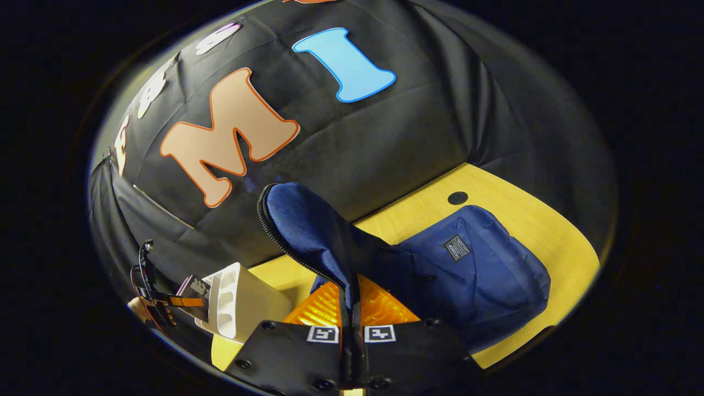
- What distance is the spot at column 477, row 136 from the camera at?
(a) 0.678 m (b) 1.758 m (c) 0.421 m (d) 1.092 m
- c
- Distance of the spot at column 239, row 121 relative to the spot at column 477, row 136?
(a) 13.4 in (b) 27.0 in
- b
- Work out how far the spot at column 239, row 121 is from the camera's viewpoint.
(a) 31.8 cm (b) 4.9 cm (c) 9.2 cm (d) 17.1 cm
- a
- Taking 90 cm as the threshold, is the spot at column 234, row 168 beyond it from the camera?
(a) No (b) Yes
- a
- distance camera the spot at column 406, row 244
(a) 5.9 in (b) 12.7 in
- b
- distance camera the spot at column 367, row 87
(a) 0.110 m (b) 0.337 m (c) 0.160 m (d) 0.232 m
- b
